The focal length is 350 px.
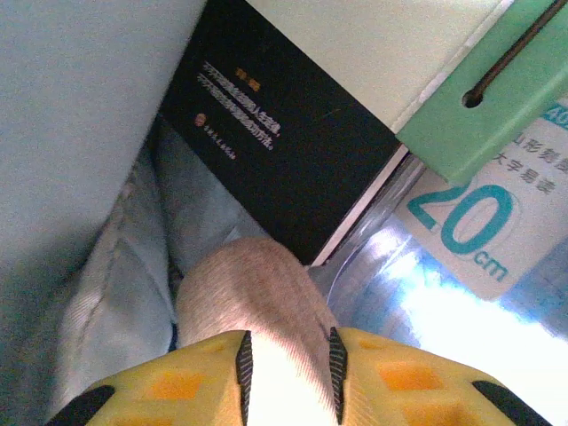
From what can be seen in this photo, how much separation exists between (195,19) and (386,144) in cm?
9.0

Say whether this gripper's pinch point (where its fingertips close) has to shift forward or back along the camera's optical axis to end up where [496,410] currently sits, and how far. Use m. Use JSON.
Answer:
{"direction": "back", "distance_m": 0.039}

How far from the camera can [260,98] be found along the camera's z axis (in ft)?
0.46

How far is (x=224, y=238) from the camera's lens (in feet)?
0.66

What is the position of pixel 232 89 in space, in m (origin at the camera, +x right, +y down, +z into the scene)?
(-0.024, -0.054, 0.151)

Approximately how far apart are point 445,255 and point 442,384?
0.220 ft

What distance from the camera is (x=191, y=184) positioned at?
0.728 feet

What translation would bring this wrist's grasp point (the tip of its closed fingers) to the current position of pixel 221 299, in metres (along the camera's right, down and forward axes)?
(-0.024, -0.006, 0.026)

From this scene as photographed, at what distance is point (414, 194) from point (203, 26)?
124 millimetres

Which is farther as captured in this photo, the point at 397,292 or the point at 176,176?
the point at 176,176

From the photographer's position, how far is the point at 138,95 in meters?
0.12

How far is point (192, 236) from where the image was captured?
0.699 feet

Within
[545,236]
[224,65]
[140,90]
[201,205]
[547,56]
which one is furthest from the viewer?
[201,205]

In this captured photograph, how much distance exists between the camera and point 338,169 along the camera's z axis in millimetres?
120

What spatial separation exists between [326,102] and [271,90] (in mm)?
27

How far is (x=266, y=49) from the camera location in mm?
138

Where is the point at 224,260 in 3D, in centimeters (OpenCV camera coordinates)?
(-2.3, 1.7, 12.7)

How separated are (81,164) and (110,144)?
1.3cm

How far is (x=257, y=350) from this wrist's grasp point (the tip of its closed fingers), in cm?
2.1

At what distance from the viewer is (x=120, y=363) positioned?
0.13 meters

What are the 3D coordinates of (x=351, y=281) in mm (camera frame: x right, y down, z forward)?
(28, 30, 150)

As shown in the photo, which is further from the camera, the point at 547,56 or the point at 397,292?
the point at 397,292

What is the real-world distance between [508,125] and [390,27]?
42 millimetres

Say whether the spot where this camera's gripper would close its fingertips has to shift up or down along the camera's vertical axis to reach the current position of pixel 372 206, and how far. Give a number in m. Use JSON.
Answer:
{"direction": "up", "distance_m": 0.038}

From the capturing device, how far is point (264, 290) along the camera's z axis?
4.64 inches

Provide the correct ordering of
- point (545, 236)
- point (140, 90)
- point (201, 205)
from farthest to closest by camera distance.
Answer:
point (201, 205)
point (140, 90)
point (545, 236)

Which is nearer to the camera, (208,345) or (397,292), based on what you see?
(208,345)
